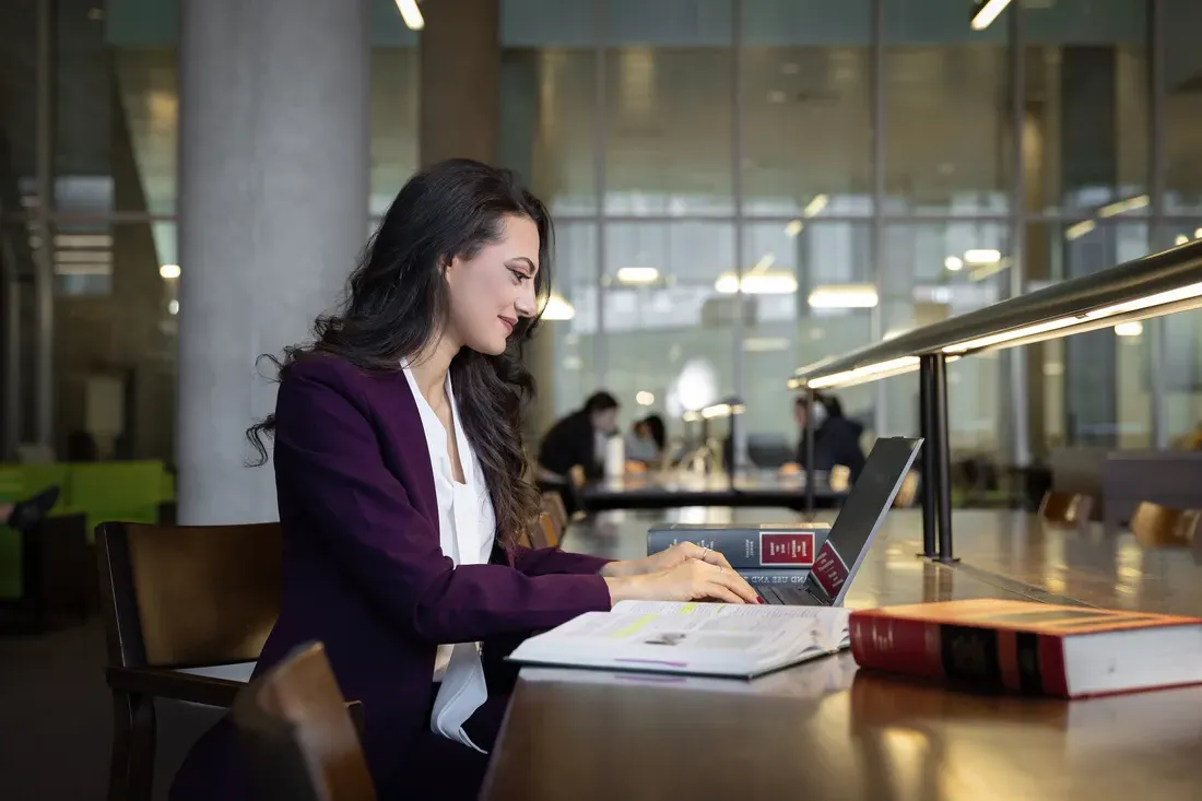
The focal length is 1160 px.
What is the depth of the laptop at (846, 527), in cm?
165.1
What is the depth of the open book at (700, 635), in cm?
117.6
